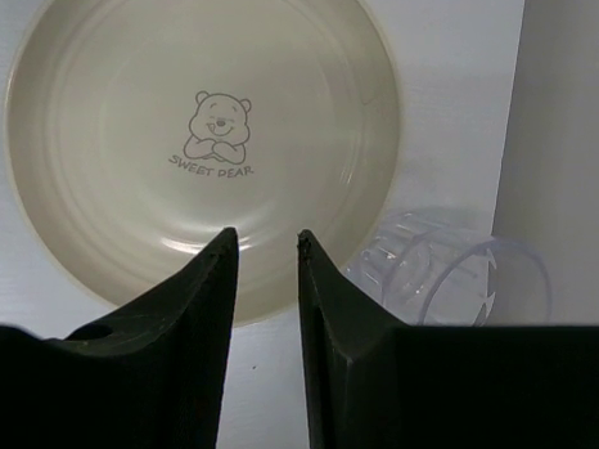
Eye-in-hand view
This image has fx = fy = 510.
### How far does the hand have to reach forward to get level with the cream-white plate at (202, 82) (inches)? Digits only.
4.8

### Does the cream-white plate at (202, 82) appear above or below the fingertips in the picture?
above

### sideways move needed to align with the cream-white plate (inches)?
1.5 to the left

